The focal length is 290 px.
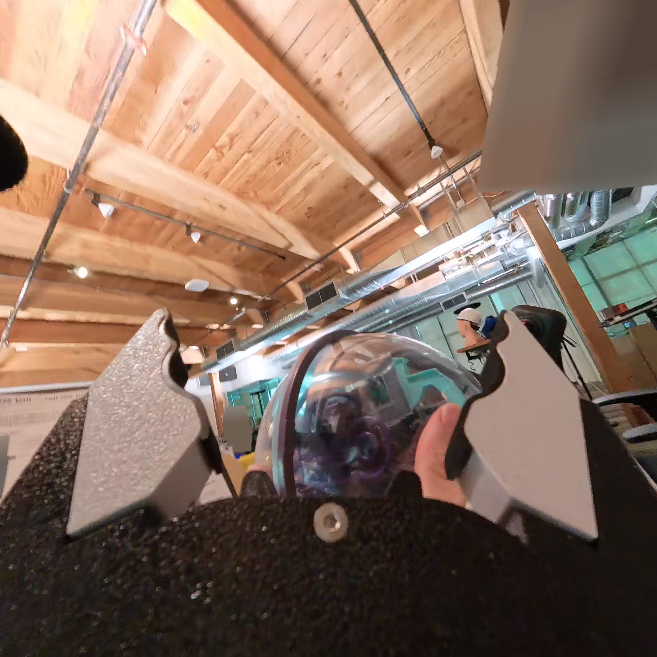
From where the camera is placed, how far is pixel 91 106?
2025 mm

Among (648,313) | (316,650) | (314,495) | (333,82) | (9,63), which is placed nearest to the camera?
(316,650)

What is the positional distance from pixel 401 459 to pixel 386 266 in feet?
13.541

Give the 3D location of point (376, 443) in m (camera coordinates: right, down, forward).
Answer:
(0.024, 0.056, 0.140)

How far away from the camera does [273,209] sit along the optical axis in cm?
345.2

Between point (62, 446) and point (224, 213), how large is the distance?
3188 millimetres

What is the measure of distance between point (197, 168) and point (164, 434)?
3258 mm

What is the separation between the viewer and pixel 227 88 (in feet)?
6.995

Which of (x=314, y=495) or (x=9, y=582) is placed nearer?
(x=9, y=582)

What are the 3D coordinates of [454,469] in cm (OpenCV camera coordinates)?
(3.2, 3.5, 7.2)

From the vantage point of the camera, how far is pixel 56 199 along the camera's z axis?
2.630 meters

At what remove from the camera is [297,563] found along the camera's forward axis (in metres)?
0.046

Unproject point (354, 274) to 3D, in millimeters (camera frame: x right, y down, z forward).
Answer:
(404, -831, 4381)

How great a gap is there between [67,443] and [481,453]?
0.095 metres

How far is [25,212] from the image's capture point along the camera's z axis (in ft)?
8.767

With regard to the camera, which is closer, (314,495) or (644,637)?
(644,637)

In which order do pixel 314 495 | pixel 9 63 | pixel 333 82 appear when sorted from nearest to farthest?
pixel 314 495 → pixel 9 63 → pixel 333 82

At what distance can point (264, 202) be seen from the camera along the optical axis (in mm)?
3305

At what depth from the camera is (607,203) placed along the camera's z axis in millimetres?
3584

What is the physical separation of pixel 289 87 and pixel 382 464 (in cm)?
257.2

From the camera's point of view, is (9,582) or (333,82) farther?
(333,82)

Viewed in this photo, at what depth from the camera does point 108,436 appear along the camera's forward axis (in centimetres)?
7.0

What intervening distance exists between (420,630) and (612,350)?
4.318m
